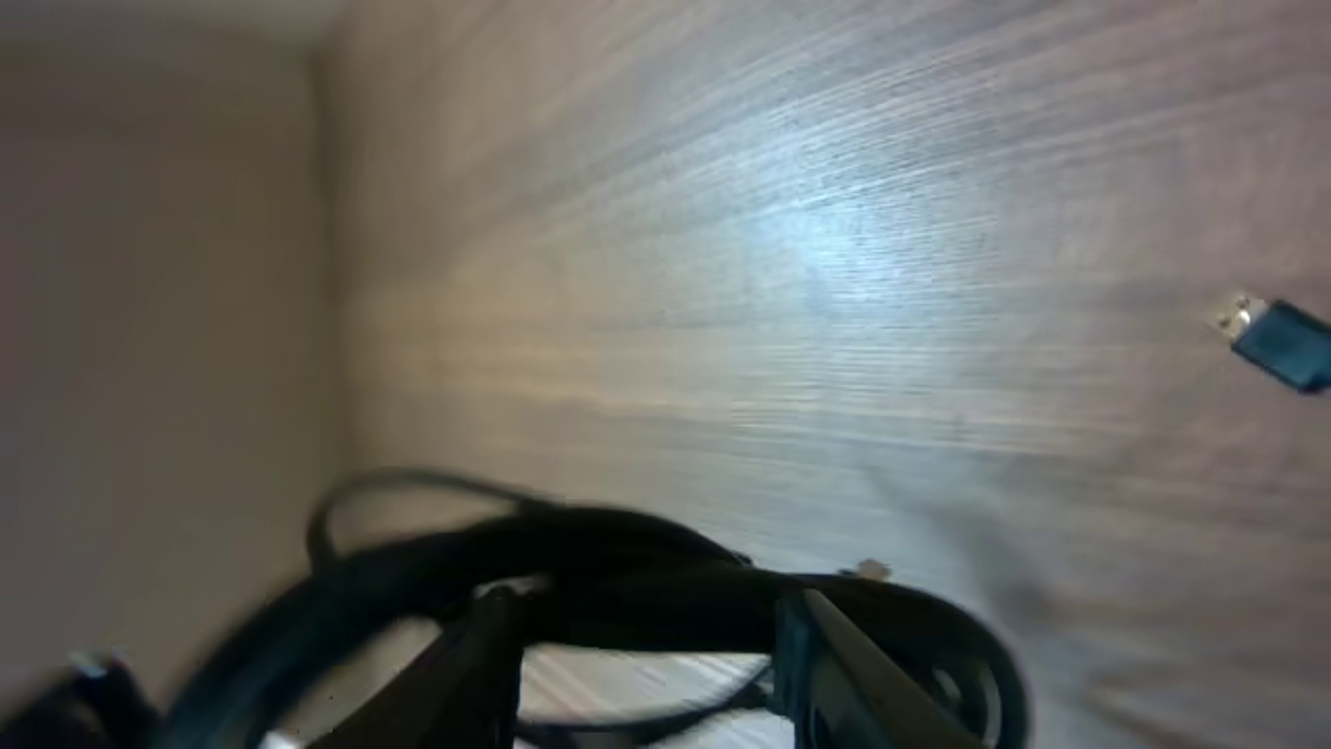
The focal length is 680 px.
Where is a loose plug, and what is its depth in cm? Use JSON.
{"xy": [1273, 338], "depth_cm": 19.1}
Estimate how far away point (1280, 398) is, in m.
0.192
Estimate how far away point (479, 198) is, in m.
0.515
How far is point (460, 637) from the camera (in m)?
0.075
